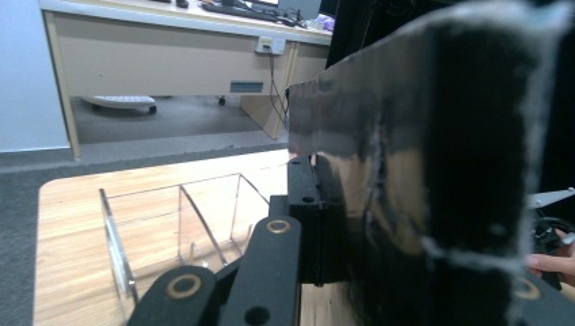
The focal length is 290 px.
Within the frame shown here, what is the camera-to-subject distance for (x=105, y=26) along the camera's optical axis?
4.019 ft

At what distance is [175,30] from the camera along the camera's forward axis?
1.37 meters

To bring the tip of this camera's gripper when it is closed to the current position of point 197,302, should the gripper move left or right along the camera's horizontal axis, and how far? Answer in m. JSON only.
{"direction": "left", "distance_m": 0.027}

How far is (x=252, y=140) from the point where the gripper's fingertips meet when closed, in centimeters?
185.7

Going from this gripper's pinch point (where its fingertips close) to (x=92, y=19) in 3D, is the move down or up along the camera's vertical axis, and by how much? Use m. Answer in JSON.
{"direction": "up", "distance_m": 0.592}

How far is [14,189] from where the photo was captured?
120.3cm

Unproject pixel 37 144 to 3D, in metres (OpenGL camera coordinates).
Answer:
(-1.142, 0.081, -1.333)

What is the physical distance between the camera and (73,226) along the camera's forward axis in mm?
407

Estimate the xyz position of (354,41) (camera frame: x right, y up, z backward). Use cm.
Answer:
(38.3, 68.0, -164.6)

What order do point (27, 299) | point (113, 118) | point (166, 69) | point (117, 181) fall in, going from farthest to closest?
point (113, 118) > point (166, 69) > point (27, 299) > point (117, 181)

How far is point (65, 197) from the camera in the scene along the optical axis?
0.45 meters

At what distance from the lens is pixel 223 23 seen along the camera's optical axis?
57.17 inches

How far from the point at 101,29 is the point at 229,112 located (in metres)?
1.11

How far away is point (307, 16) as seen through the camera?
2102mm

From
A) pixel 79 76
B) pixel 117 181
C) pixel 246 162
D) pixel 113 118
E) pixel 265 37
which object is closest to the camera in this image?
pixel 117 181

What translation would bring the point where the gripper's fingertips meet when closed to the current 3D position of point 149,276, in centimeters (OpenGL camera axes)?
(-18.1, -13.5, -25.1)

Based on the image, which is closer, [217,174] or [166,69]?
[217,174]

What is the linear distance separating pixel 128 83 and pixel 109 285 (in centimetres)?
128.6

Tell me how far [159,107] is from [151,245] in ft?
6.09

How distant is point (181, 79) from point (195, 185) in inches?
51.45

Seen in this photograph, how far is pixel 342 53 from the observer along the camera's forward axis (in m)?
1.68

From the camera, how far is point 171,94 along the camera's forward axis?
1.53m

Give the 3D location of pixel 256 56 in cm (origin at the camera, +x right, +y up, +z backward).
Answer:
(-16.7, 59.7, -165.4)

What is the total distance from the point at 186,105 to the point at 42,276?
1.99 meters

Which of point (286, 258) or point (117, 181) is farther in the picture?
point (117, 181)

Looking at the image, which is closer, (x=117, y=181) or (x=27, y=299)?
(x=117, y=181)

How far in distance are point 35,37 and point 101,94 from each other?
0.30 meters
